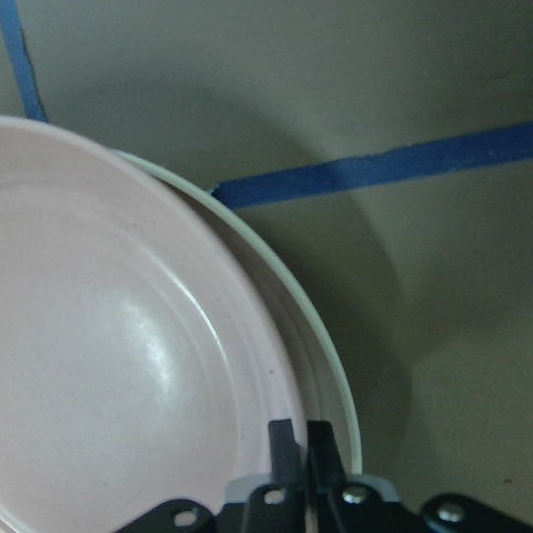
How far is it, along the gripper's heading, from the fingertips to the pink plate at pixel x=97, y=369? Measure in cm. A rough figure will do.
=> Around 2 cm.
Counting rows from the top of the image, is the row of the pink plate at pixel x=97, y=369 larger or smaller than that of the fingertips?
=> Smaller.
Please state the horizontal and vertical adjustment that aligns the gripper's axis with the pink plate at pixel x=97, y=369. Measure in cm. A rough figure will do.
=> 7 cm left / 2 cm up.
